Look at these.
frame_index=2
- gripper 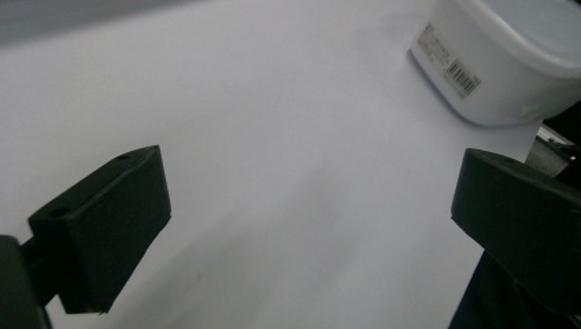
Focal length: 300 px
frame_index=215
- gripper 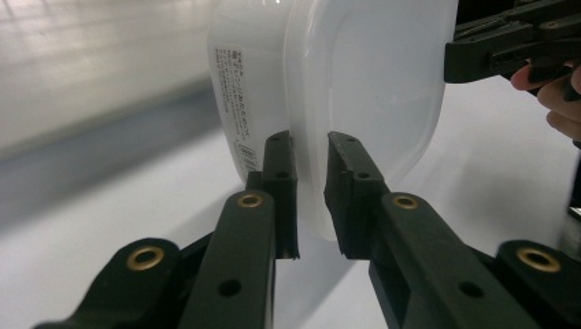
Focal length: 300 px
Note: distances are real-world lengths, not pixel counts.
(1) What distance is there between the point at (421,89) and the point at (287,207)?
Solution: 13.1 cm
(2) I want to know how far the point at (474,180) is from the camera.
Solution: 28.6 cm
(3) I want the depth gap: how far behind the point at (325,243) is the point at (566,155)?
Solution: 16.4 cm
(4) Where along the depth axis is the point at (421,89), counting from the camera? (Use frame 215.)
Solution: 17.3 cm
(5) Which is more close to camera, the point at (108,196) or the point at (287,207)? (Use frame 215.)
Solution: the point at (287,207)
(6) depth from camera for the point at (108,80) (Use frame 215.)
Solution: 21.3 cm
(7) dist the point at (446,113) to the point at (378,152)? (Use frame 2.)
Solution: 8.9 cm
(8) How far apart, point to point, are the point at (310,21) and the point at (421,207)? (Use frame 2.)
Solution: 17.8 cm
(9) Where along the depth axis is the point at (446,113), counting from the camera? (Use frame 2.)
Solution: 23.9 cm
